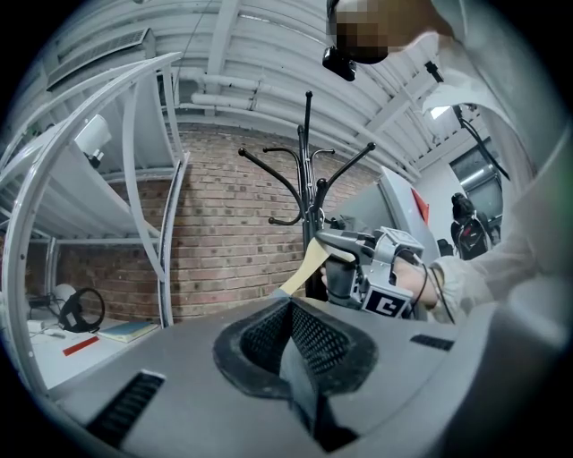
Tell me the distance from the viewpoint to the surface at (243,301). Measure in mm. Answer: 654
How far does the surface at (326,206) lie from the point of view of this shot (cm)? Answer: 114.8
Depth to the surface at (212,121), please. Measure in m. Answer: 0.997
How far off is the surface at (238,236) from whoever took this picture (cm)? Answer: 75.8
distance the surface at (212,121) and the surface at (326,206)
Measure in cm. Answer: 136.6
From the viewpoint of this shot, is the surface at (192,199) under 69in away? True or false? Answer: True.
